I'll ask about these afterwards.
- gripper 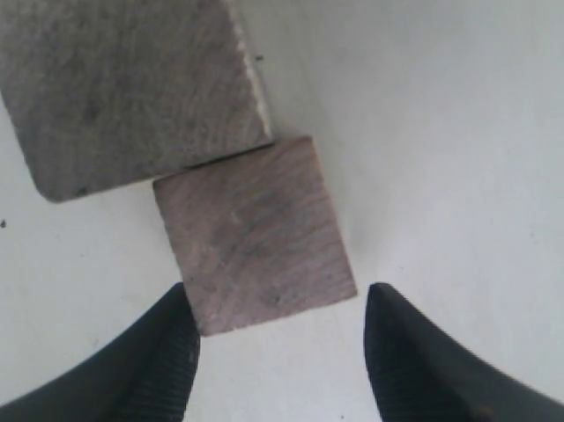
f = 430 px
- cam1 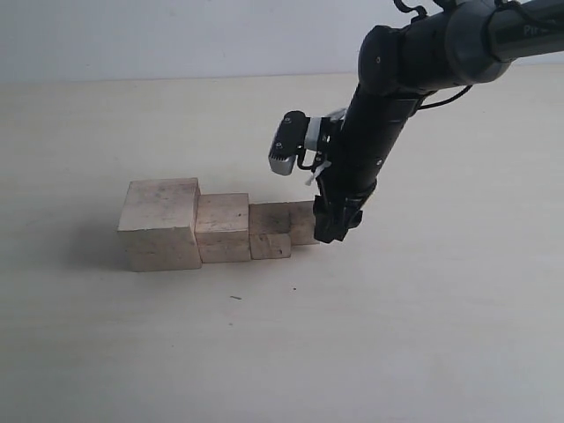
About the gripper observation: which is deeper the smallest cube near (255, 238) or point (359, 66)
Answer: point (359, 66)
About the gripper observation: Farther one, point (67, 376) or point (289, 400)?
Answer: point (289, 400)
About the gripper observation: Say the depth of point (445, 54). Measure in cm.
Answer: 13.2 cm
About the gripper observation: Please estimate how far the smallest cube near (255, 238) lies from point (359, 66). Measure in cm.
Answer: 6.8 cm
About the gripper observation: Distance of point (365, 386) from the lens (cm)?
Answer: 14.7 cm
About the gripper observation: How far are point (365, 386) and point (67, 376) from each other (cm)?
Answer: 10.4 cm
